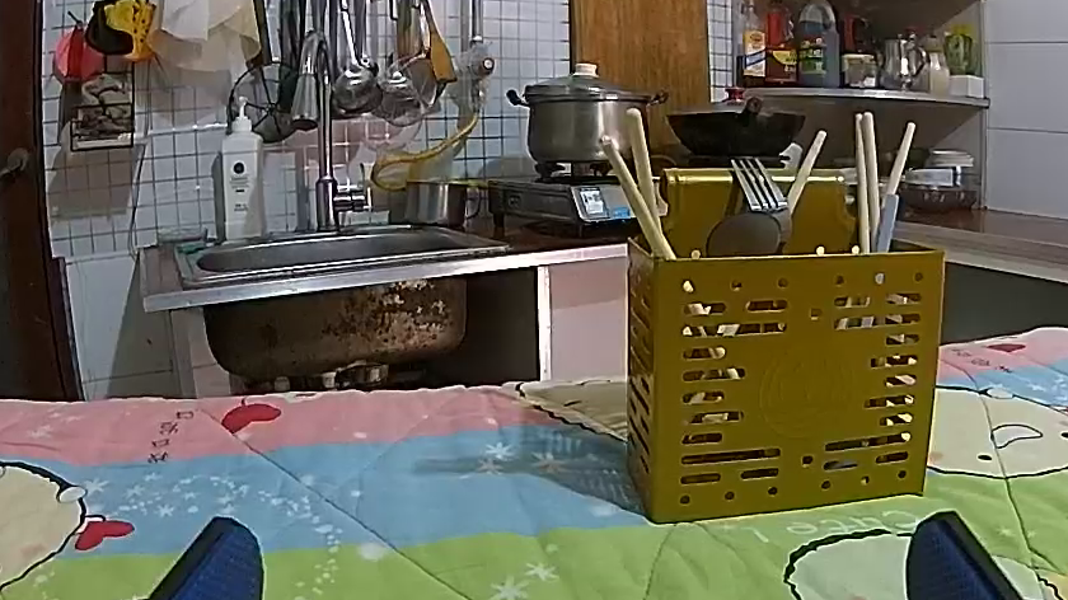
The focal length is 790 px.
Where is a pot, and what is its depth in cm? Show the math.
Pixel: (576, 112)
Opposite edges: (527, 136), (644, 92)
Apparent span = sqrt((644 - 527)**2 + (136 - 92)**2) = 125 px
True span ~ 24.3 cm
Depth = focal length * true span / apparent span = 790 * 24.3 / 125 = 153.6 cm
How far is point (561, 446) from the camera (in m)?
0.443
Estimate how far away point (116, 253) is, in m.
1.386
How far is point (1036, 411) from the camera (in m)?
0.448
